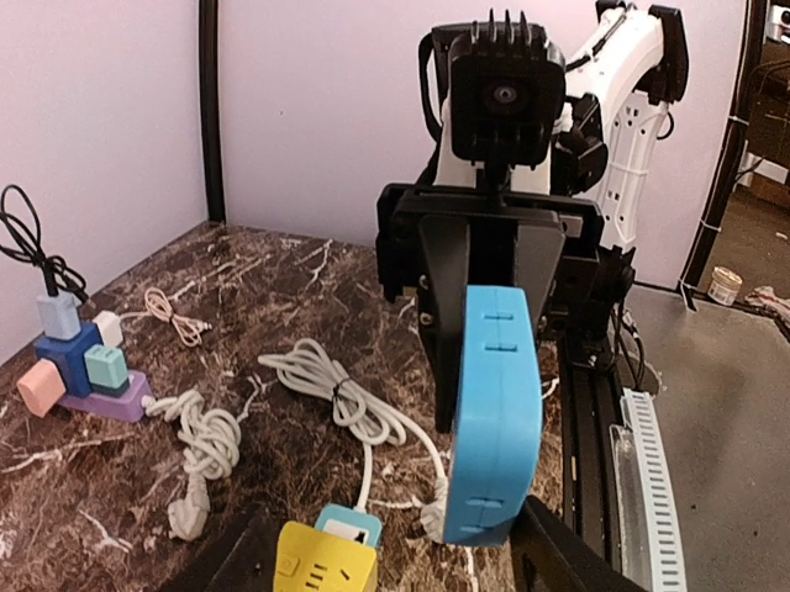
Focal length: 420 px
The gripper lines up with the purple power strip by moving to the left.
Decreasing the gripper's distance from the pink block at [42, 387] requires a lateral move to the left.
